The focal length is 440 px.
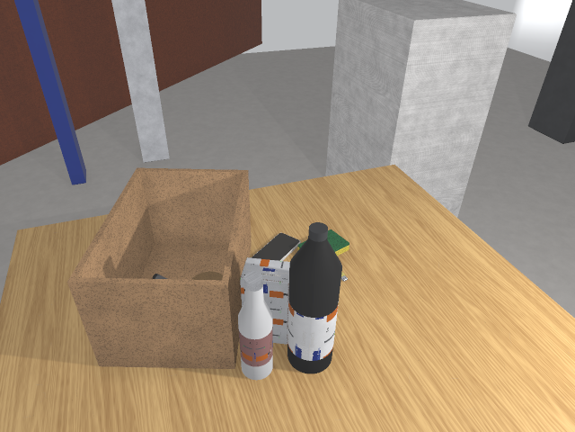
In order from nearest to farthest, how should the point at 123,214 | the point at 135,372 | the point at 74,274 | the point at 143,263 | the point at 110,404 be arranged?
the point at 74,274
the point at 110,404
the point at 135,372
the point at 123,214
the point at 143,263

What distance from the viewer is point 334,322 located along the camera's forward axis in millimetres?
773

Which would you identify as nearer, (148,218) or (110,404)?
(110,404)

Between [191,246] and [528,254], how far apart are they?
5.998 ft

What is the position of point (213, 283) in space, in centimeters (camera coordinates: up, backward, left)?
(-10.9, -70.6, 12.0)

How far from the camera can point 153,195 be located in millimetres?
1045

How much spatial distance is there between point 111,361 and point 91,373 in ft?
0.142

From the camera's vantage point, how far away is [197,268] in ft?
3.460

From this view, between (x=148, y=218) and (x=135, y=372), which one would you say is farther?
(x=148, y=218)

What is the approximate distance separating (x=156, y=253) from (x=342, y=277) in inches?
18.46

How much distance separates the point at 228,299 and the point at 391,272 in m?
0.486

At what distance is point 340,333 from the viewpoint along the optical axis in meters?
0.903

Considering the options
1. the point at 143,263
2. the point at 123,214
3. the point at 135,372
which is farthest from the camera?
the point at 143,263

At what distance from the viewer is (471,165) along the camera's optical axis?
2.211 metres

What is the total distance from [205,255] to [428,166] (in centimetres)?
139.0

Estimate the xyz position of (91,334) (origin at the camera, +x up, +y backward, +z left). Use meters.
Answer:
(-0.211, -0.776, 0.350)

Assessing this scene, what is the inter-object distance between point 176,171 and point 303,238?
375 millimetres

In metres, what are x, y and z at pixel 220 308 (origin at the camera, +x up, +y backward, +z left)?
(-0.155, -0.734, 0.113)

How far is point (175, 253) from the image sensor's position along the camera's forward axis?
1100 mm

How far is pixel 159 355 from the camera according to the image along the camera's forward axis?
31.85 inches

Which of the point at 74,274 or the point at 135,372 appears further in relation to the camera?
the point at 135,372

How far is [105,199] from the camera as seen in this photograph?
2.560m

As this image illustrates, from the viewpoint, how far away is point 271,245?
1124 mm
